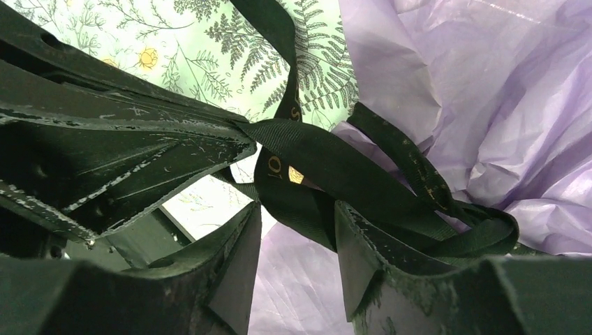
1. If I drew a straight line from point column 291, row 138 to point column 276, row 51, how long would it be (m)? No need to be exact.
Estimated: 0.11 m.
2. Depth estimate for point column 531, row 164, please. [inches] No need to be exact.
Close to 5 in.
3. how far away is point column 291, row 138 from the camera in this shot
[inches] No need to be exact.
Point column 291, row 138 sits about 5 in away.
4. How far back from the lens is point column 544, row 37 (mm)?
Somewhere near 134 mm.
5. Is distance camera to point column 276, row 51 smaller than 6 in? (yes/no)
no
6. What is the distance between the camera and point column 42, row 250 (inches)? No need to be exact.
It's roughly 4 in from the lens.
